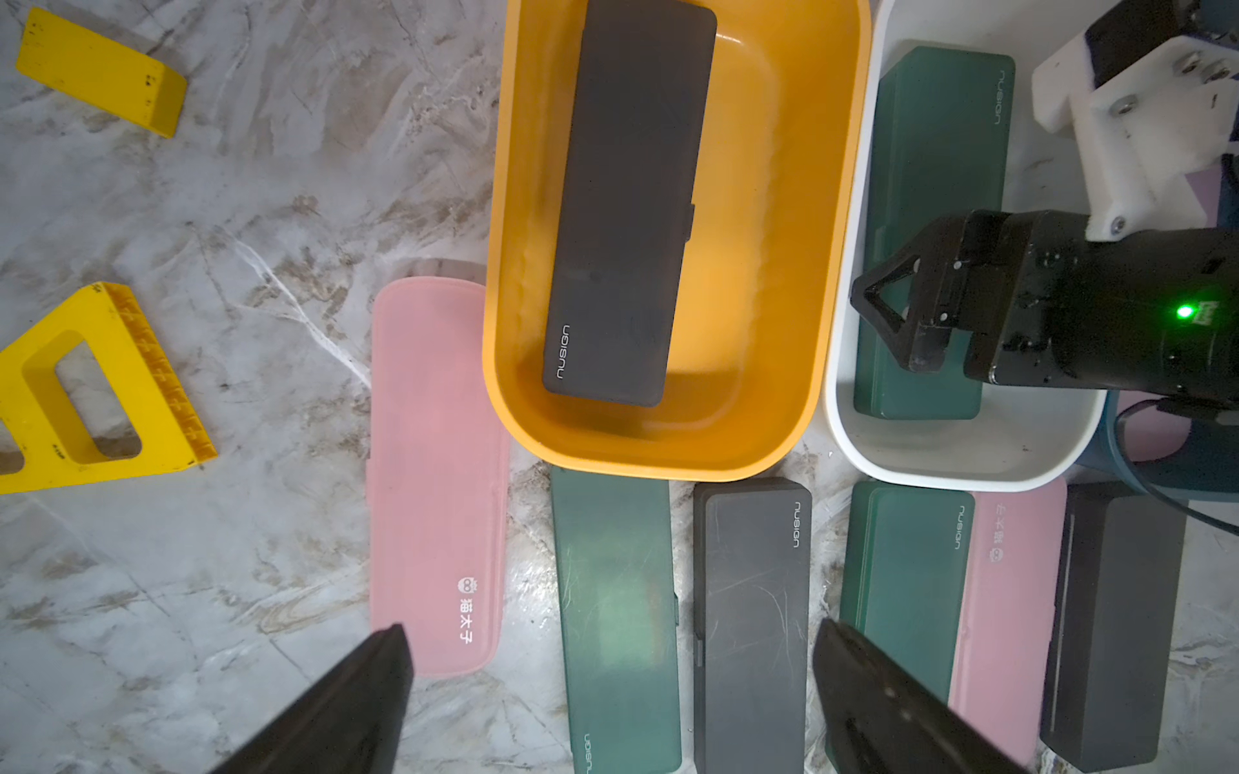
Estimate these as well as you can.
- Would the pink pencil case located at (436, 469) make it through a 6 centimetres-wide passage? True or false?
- False
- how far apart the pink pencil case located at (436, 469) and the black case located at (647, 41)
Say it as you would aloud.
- Twenty-four centimetres
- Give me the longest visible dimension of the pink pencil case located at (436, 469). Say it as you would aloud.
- Twenty-one centimetres
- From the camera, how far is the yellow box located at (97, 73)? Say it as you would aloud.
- Twenty-one centimetres
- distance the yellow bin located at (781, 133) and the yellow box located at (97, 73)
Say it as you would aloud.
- Thirty-five centimetres
